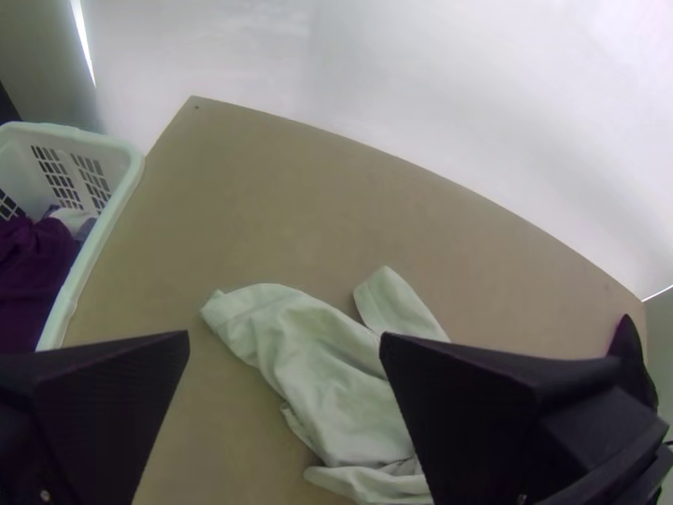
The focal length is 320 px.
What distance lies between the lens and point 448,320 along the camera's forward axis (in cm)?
38.8

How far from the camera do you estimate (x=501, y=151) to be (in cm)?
54.0

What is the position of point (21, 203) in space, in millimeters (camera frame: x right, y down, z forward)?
(-640, -110, 422)

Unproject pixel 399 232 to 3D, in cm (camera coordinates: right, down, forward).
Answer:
(8.4, -2.6, 42.2)

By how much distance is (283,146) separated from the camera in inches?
16.99

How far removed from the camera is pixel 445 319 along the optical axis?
0.39 m

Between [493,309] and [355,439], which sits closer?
[355,439]

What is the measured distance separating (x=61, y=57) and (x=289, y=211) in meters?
0.78

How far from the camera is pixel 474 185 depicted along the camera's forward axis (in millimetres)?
627

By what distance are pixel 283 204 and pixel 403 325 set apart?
202 mm

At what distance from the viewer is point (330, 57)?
46.6 centimetres

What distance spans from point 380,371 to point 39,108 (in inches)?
49.41

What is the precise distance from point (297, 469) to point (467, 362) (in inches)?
11.47

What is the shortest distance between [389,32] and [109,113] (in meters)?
0.73

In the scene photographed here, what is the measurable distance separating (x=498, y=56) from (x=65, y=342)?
2.288 feet

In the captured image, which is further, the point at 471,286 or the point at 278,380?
the point at 471,286

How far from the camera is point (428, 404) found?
0.259ft

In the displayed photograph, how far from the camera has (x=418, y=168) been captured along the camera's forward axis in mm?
485

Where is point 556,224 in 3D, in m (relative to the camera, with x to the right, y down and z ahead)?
(0.533, -0.067, 0.640)

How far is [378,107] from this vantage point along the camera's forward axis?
1.758 feet

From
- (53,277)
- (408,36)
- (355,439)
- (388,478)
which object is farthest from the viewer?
(408,36)

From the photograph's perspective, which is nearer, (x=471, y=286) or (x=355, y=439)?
(x=355, y=439)

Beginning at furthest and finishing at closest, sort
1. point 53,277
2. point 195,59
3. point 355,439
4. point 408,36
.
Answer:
point 195,59 → point 408,36 → point 53,277 → point 355,439
